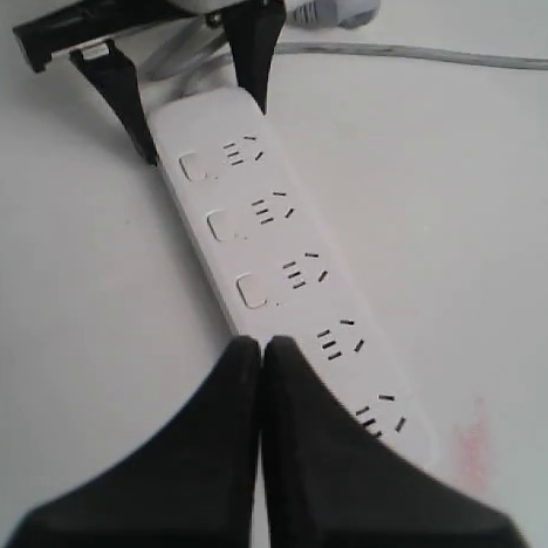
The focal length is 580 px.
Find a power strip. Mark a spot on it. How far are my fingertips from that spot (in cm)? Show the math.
Where the fingertips would meet: pixel (262, 408), depth ≈ 12.0 cm
Power strip: pixel (272, 261), depth ≈ 31.8 cm
Forward = object depth − fingertip depth = 31.8 − 12.0 = 19.8 cm
Right of the fingertips ≈ 0.8 cm
Down from the fingertips ≈ -2.5 cm
Total distance = √(forward² + right² + down²) = √(19.8² + 0.8² + (-2.5)²) = 20.0 cm
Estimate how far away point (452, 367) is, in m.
0.33
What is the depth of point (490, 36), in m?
0.43
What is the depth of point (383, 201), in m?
0.37
